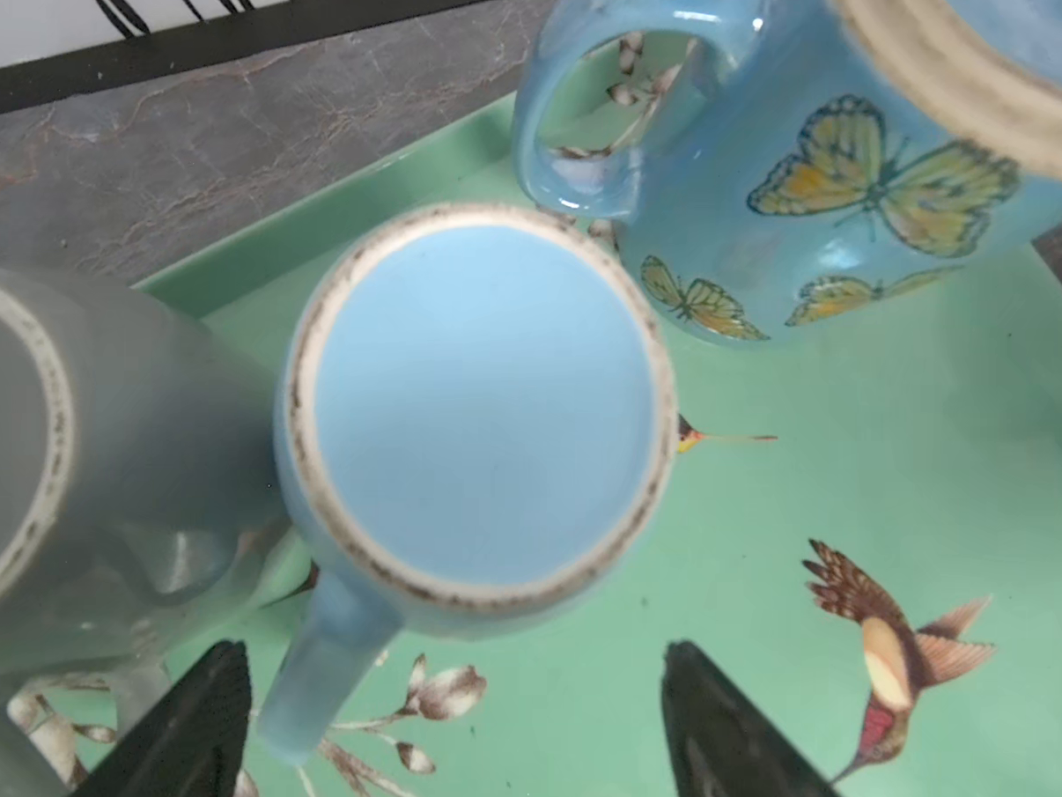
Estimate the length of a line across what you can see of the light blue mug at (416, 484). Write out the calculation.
Actual span ≈ 5.4 cm
Opposite edges: (281, 477), (658, 499)
Span in the image = √((658 − 281)² + (499 − 477)²) = 378 px
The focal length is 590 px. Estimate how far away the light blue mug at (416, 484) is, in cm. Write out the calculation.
Distance from the camera = focal length × actual span / span in the image = 590 × 5.4 / 378 = 8.4 cm
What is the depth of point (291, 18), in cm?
24.9
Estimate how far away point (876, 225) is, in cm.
12.0
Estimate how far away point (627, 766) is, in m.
0.17
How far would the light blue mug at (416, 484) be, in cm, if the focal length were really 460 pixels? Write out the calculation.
Distance from the camera = focal length × actual span / span in the image = 460 × 5.4 / 378 = 6.6 cm
